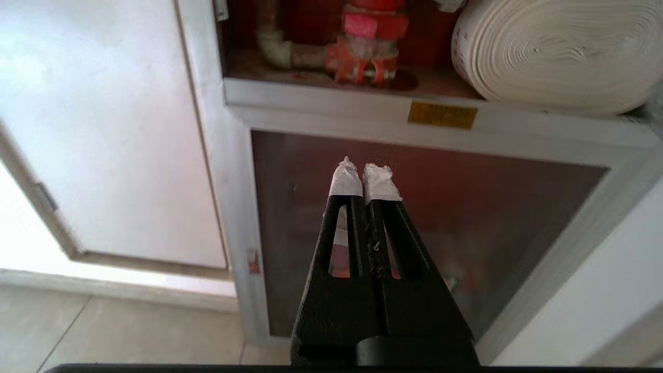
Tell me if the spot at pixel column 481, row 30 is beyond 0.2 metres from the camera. Yes
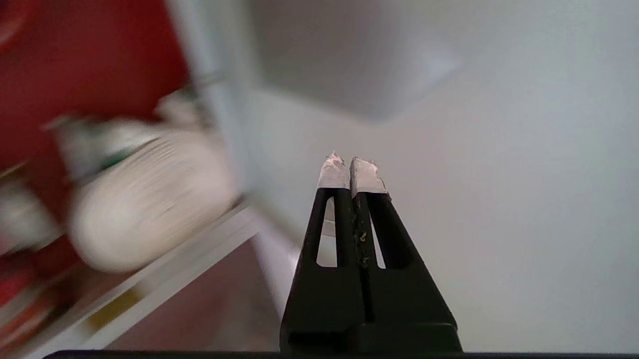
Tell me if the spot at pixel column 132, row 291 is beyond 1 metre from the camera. No
